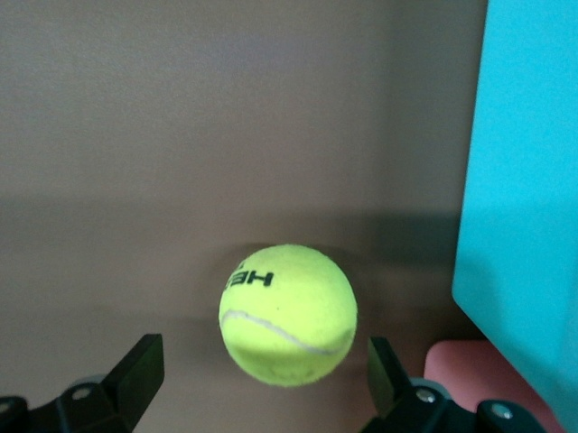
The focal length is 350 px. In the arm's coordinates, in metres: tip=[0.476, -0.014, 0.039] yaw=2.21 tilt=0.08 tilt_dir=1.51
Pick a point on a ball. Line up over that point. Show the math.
Ball: pixel (288, 315)
Going straight down, the gripper lands at: (268, 344)
Error right in the picture ≈ 0.009 m
Error up in the picture ≈ 0.023 m
Picture right, in the arm's axes = (cos(yaw), sin(yaw)) = (cos(2.21), sin(2.21)) = (-0.597, 0.803)
Picture up, in the arm's axes = (-sin(yaw), cos(yaw)) = (-0.803, -0.597)
Move = error right · picture right + error up · picture up = 0.009 · (-0.597, 0.803) + 0.023 · (-0.803, -0.597) = (-0.024, -0.007) m
Goal = tip + move = (0.476, -0.014) + (-0.024, -0.007) = (0.452, -0.021) m
Distance to move = √((-0.024)² + (-0.007)²) = 0.025 m
Lined up already (within 0.02 m)? 0.025 ≥ 0.02, so no
